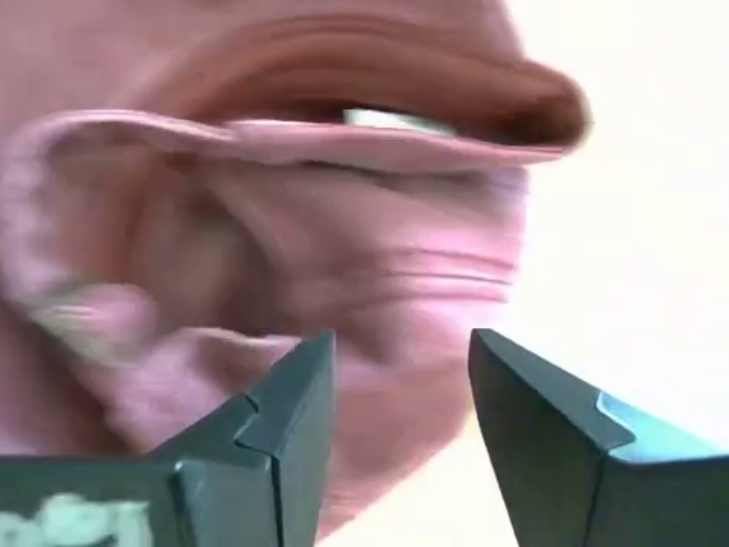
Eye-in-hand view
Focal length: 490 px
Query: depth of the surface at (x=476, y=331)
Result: About 0.103 m
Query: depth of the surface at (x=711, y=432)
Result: About 0.172 m
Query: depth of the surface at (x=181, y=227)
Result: About 0.161 m
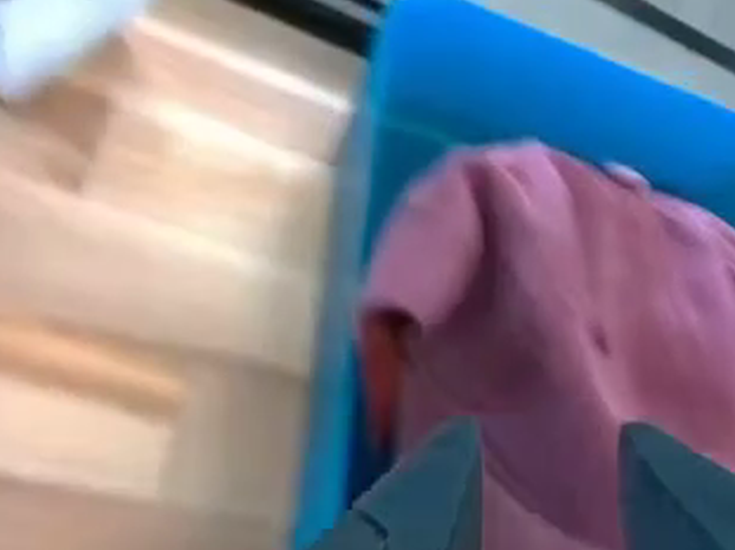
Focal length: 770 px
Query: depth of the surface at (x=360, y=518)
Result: About 0.074 m
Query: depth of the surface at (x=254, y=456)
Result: About 0.271 m
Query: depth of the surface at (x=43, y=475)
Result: About 0.245 m
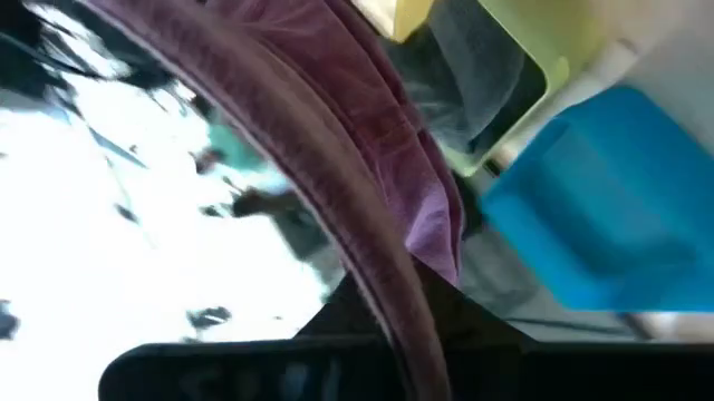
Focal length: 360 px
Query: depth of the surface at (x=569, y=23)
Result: About 0.320 m
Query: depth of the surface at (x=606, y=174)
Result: About 0.368 m
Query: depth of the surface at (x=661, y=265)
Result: About 0.360 m
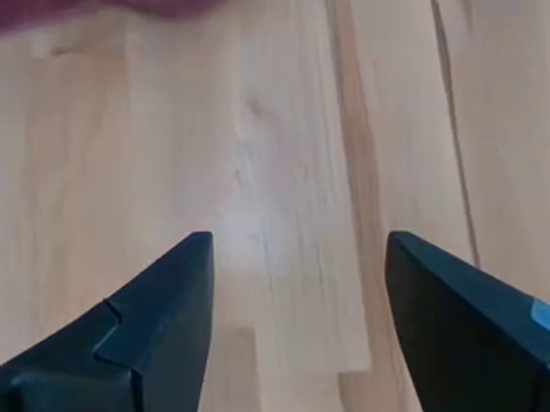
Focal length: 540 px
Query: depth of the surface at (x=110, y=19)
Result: About 0.226 m
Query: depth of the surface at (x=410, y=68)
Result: About 0.217 m
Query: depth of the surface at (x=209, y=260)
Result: About 0.096 m
